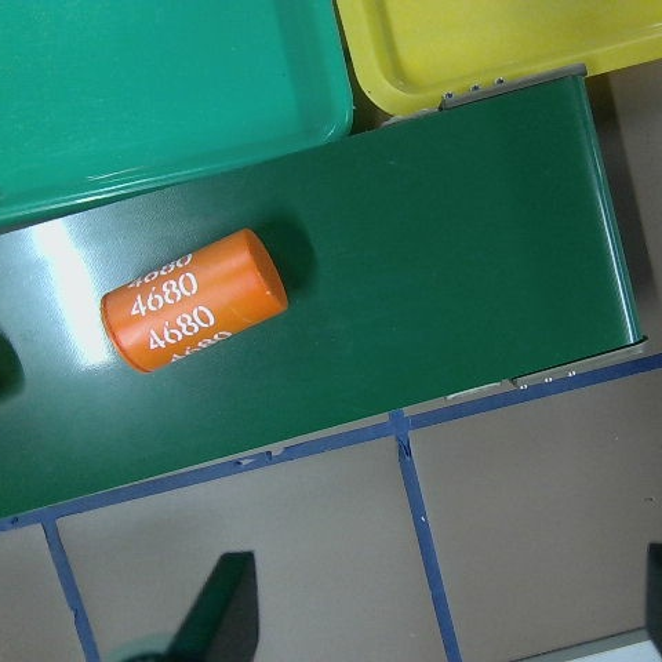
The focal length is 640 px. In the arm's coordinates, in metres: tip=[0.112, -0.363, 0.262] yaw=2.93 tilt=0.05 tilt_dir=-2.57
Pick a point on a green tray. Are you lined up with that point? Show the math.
Green tray: pixel (444, 244)
Going straight down, the gripper lands at: (409, 409)
Gap right in the image: about 0.020 m
Gap up in the image: about 0.090 m
Image right, in the arm's axes = (cos(yaw), sin(yaw)) = (cos(2.93), sin(2.93)) = (-0.978, 0.210)
Image up, in the arm's axes = (-sin(yaw), cos(yaw)) = (-0.210, -0.978)
Move = gap right * image right + gap up * image up = 0.020 * (-0.978, 0.210) + 0.090 * (-0.210, -0.978) = (-0.038, -0.084) m
Goal = tip + move = (0.112, -0.363) + (-0.038, -0.084) = (0.074, -0.447) m
Distance to move = sqrt((-0.038)^2 + (-0.084)^2) = 0.092 m
Lined up (within 0.02 m)? 0.092 >= 0.02, so no
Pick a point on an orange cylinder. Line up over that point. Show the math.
Orange cylinder: pixel (166, 316)
Going straight down, the gripper lands at: (409, 409)
Gap right in the image: about -0.122 m
Gap up in the image: about 0.057 m
Image right, in the arm's axes = (cos(yaw), sin(yaw)) = (cos(2.93), sin(2.93)) = (-0.978, 0.210)
Image up, in the arm's axes = (-sin(yaw), cos(yaw)) = (-0.210, -0.978)
Move = gap right * image right + gap up * image up = -0.122 * (-0.978, 0.210) + 0.057 * (-0.210, -0.978) = (0.107, -0.081) m
Goal = tip + move = (0.112, -0.363) + (0.107, -0.081) = (0.219, -0.444) m
Distance to move = sqrt(0.107^2 + (-0.081)^2) = 0.134 m
Lined up before the move (within 0.02 m)? 0.134 >= 0.02, so no
